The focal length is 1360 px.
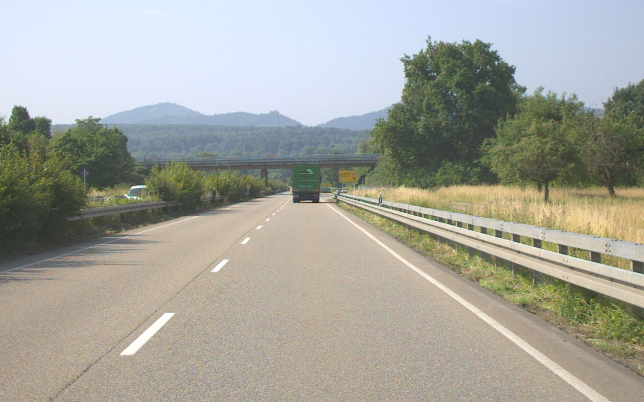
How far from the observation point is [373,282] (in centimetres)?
2132

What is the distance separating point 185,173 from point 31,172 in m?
41.8

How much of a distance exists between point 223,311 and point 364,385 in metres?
6.14

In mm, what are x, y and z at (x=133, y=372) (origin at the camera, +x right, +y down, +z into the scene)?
(-1536, 1380, 11033)

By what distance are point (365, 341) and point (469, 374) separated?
93.4 inches

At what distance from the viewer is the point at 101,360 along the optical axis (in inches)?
460

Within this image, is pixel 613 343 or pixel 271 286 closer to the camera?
pixel 613 343

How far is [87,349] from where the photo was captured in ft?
40.8

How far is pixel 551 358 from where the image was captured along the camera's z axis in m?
12.1

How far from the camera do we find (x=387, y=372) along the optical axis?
1114cm

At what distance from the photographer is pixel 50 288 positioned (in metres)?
19.5

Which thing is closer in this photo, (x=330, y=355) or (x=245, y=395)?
(x=245, y=395)

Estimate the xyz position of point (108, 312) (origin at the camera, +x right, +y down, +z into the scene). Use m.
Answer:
(-2.52, 1.31, 16.00)

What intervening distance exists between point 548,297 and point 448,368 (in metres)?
7.43

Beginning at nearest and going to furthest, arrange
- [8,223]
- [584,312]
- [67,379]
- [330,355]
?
[67,379] < [330,355] < [584,312] < [8,223]

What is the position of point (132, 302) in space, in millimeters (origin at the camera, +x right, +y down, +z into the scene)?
(-2428, 1294, 17374)

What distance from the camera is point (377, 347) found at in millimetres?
12869

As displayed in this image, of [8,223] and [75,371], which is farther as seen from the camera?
[8,223]

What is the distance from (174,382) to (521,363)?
3.13 metres

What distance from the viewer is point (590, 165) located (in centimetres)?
7894

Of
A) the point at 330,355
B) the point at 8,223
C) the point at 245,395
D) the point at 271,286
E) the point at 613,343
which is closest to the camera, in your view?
the point at 245,395

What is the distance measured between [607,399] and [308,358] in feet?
9.99

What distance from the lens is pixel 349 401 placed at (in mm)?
9629
